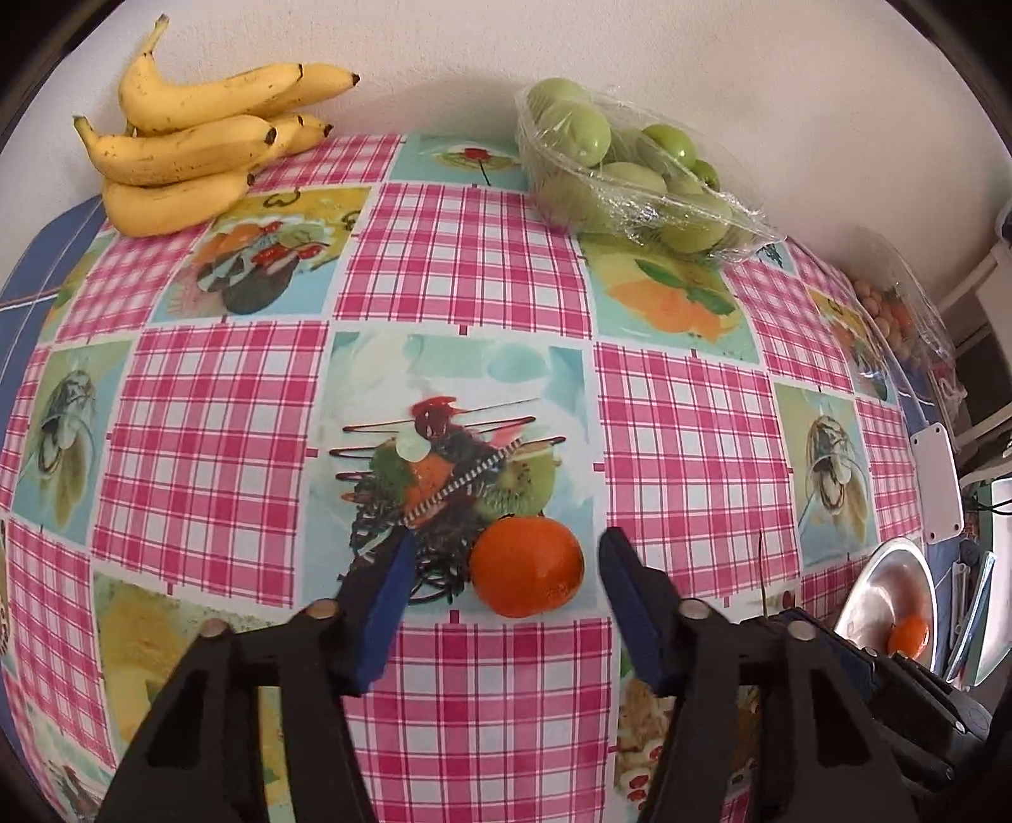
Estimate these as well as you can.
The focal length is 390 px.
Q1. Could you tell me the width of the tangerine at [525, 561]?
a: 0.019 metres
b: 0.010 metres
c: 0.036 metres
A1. c: 0.036 metres

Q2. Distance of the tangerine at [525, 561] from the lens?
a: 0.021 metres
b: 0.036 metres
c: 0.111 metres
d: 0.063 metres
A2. c: 0.111 metres

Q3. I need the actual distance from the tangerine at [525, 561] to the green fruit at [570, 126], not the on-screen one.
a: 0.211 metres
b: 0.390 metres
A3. a: 0.211 metres

